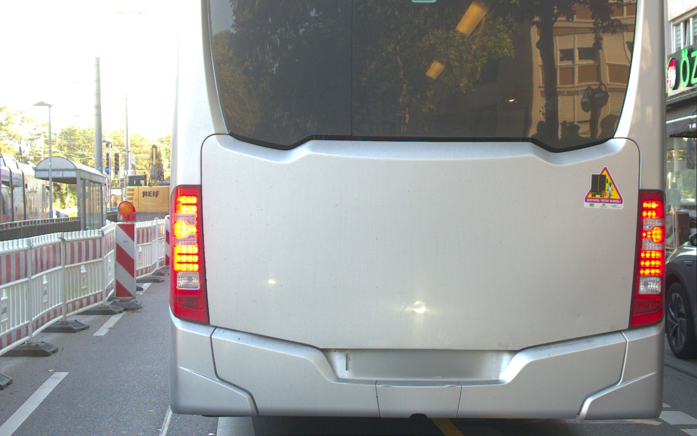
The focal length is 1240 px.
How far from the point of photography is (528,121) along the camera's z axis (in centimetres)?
608

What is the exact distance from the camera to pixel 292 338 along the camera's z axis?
6.10 meters

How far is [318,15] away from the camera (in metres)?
6.05

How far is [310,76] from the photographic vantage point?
6.07 m

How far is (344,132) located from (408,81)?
1.32 ft

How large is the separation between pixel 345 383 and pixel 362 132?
48.2 inches

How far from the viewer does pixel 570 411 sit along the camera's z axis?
6113mm

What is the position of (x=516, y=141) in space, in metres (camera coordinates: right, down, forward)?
(0.83, -0.35, 6.08)

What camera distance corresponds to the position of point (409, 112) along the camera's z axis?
606 centimetres

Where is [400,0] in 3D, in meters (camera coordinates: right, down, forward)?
(0.27, -1.03, 6.06)

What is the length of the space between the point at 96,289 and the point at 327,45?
32.7 ft

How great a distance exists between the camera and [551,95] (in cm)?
609

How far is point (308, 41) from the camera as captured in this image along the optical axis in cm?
608

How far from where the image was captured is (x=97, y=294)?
15.4 m

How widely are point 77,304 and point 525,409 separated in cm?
925

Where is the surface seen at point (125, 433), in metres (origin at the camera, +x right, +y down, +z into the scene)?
(-1.42, 1.40, 8.01)

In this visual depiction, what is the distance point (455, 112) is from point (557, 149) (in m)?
0.53

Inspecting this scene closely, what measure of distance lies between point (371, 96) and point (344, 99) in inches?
5.2
